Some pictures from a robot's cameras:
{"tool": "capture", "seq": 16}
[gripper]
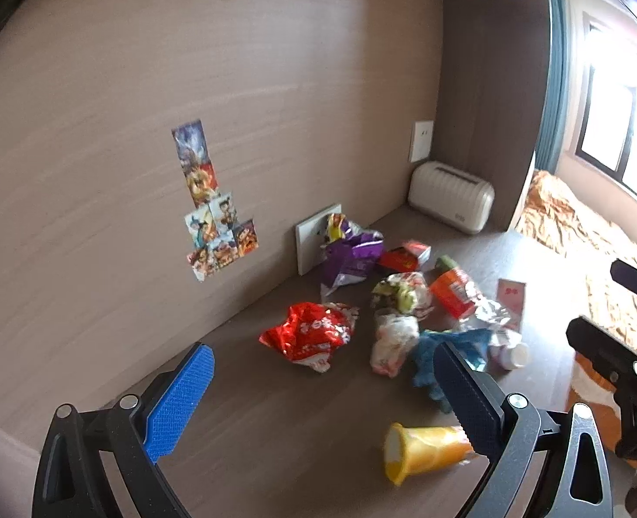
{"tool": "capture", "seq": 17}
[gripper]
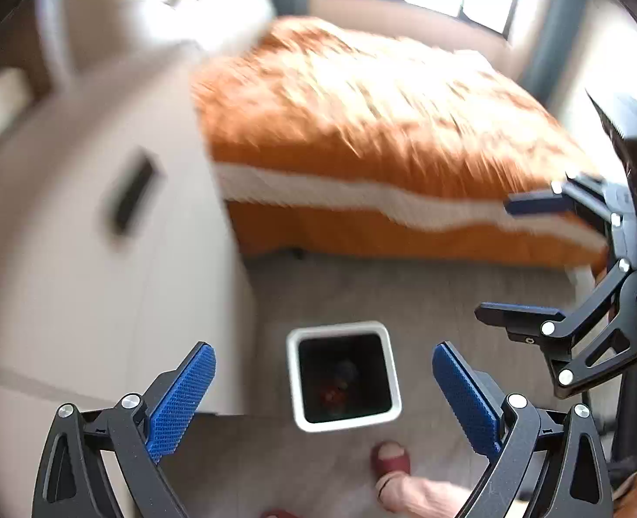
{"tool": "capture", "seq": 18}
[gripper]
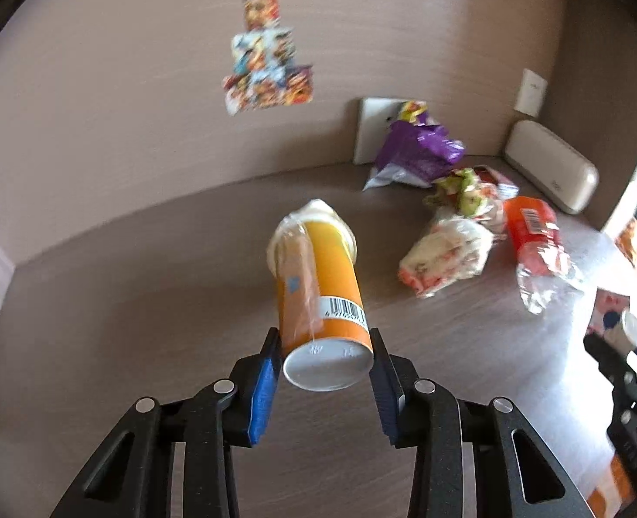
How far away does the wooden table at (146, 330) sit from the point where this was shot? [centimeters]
Roughly 15.9 cm.
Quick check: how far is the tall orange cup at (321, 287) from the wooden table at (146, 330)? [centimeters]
14.0 cm
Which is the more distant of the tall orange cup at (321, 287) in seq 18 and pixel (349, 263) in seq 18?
The farther one is pixel (349, 263) in seq 18.
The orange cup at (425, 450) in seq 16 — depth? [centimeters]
16.5 cm, roughly.
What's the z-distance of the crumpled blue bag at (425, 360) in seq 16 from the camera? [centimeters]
Its depth is about 23.7 cm.
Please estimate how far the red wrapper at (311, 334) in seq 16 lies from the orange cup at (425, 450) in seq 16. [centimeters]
~15.5 cm
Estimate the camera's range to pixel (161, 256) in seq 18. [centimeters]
Around 20.6 cm.
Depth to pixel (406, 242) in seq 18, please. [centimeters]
It's about 22.2 cm away.
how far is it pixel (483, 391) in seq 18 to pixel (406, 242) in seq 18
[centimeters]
They're about 13.7 cm apart.
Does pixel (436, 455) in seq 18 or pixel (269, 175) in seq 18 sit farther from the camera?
Pixel (269, 175) in seq 18, it's more distant.
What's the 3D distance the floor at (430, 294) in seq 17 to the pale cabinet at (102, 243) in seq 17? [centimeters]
roughly 95.3 cm
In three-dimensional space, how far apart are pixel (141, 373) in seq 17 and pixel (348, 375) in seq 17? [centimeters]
My estimate is 59.2 cm.
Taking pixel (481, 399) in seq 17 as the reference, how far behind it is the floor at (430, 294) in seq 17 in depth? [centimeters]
Roughly 84.1 cm farther from the camera.
